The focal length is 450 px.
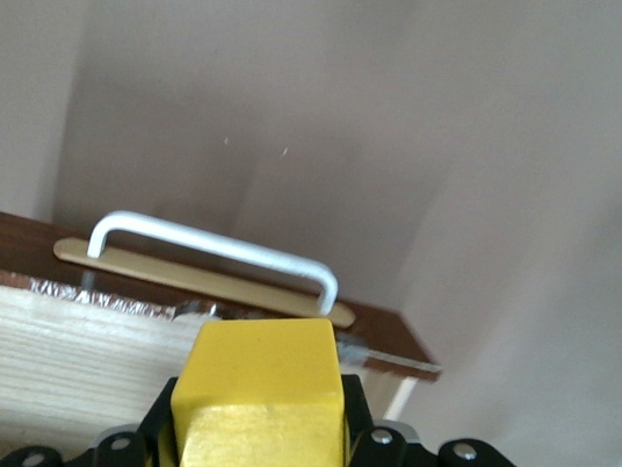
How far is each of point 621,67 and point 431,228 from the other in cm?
23.3

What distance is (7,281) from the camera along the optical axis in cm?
23.3

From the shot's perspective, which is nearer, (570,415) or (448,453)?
(448,453)

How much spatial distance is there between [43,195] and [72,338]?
0.493 feet

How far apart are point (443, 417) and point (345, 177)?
356 millimetres

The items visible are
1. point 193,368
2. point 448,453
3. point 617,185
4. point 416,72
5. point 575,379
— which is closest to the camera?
point 448,453

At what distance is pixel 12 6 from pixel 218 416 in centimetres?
37.8

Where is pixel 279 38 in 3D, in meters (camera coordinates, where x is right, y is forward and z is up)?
(-0.027, 0.379, 0.165)

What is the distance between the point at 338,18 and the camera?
38.0 cm

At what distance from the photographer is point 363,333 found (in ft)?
1.031

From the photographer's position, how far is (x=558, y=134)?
455 millimetres

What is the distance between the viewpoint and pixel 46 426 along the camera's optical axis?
0.350 metres

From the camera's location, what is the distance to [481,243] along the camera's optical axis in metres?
0.492

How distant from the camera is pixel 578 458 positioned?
2.175 feet

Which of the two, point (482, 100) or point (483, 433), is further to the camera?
point (483, 433)

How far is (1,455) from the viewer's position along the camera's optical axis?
353mm

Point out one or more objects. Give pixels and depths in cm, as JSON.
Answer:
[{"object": "yellow block", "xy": [258, 416], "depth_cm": 12.3}, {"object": "handle", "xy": [218, 244], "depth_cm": 28.7}]

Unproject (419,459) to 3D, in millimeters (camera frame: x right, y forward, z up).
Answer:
(27, 113, -57)
